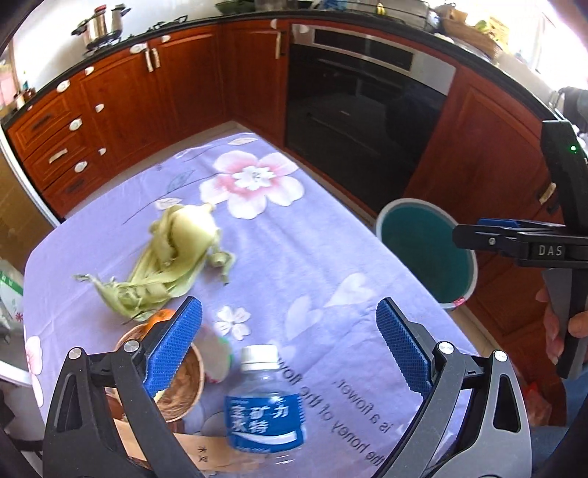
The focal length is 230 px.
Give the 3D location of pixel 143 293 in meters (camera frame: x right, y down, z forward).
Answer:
(-0.147, 0.057, 0.193)

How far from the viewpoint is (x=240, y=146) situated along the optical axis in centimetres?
39.8

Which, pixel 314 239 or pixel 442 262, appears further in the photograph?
pixel 442 262

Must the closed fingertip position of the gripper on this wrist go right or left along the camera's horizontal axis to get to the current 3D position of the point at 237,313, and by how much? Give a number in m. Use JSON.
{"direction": "left", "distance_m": 0.052}

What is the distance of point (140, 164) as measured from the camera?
1043mm

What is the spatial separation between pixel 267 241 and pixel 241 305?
0.285ft

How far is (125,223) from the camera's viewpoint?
28.3cm

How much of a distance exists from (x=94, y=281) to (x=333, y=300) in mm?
247

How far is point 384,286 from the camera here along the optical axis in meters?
0.246

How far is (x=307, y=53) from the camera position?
598 millimetres

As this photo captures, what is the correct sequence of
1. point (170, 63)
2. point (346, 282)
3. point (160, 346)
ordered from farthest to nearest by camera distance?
point (170, 63)
point (346, 282)
point (160, 346)

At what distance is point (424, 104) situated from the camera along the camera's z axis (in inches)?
17.02

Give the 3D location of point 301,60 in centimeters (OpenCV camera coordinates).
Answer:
(5.2, -65.7, 64.1)

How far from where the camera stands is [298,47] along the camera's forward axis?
605mm

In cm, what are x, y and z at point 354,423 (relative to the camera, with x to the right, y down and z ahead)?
(6.6, 18.0, 15.7)

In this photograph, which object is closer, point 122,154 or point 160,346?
point 160,346

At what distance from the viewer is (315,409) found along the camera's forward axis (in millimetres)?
168

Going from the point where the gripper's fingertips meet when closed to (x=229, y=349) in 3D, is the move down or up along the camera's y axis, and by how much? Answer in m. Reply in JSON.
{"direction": "down", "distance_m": 0.069}

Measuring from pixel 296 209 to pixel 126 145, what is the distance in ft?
3.761

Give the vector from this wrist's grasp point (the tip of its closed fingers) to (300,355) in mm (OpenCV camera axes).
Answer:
(13, 80, 70)

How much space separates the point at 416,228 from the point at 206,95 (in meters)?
1.233

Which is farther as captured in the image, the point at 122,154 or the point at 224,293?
the point at 122,154

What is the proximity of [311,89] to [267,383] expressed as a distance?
0.875 metres

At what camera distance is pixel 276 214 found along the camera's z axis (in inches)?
11.88

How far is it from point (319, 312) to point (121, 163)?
128.4 cm

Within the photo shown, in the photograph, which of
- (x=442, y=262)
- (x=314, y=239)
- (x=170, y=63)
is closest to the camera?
(x=314, y=239)

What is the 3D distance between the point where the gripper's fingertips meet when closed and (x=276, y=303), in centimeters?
10.7
